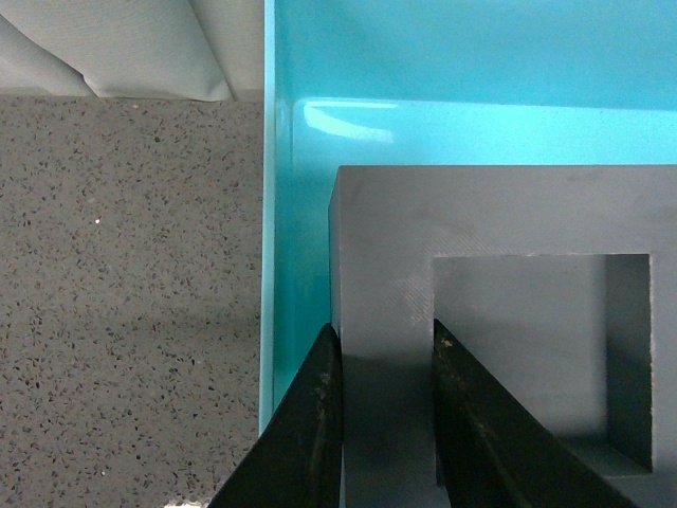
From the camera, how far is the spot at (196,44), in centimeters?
21.7 cm

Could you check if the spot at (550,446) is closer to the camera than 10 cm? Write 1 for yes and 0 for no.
1

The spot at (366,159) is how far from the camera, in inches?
10.0 in

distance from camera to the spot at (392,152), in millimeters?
256 mm

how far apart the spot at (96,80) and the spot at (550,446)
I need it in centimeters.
26.2 cm

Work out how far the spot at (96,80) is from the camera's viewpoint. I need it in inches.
8.9 in

